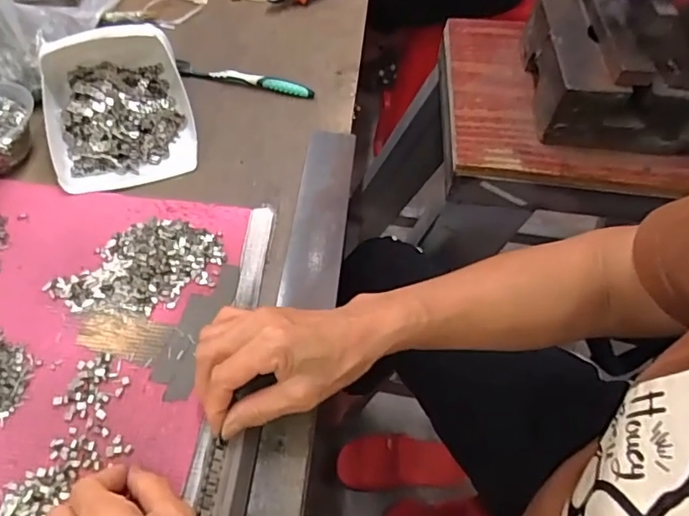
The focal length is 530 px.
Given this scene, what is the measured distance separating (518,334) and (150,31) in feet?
1.497

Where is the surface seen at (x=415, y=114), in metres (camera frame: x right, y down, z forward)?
(0.112, -0.242, 0.890)

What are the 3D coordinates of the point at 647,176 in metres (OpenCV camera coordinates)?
(0.314, -0.093, 0.623)

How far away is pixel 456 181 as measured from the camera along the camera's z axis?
636mm

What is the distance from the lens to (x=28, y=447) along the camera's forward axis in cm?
36.3

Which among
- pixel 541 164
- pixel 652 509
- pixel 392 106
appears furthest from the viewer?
pixel 392 106

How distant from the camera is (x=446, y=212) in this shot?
689 millimetres

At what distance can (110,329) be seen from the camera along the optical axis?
1.369ft

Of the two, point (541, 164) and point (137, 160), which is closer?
point (137, 160)

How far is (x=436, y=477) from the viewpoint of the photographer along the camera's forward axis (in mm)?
1051

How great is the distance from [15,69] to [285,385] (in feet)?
1.546

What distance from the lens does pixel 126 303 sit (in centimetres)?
42.9

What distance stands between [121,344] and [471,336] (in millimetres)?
270

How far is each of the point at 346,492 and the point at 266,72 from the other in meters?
0.780

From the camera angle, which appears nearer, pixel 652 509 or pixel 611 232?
pixel 652 509

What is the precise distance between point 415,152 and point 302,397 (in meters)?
0.713

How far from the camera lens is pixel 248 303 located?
438mm

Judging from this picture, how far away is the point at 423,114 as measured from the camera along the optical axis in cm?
89.0

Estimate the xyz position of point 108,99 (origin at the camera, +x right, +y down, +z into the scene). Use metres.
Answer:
(-0.251, -0.168, 0.514)

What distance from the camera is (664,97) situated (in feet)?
1.912

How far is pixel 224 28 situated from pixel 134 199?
1.065ft

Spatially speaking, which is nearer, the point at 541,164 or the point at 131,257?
the point at 131,257

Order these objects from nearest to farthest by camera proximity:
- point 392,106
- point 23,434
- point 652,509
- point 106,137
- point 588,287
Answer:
point 652,509 → point 23,434 → point 588,287 → point 106,137 → point 392,106
